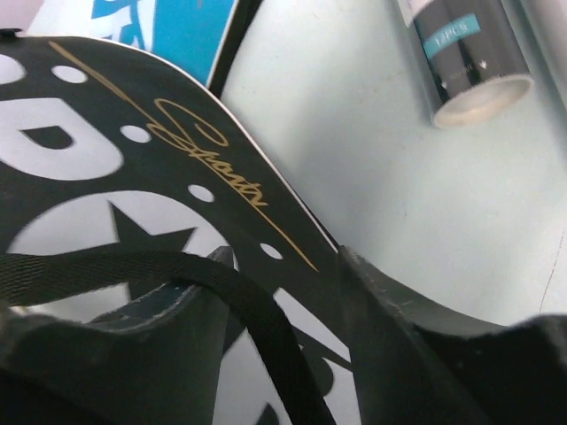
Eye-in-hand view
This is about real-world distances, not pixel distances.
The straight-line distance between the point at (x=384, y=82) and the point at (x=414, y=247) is 14.6cm.
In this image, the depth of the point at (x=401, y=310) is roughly 8.0cm.
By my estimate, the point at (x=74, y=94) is 23.3cm from the camera.
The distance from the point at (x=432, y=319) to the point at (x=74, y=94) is 26.0cm.
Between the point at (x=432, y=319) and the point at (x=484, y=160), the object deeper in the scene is the point at (x=484, y=160).
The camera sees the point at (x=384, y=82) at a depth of 30.4cm.
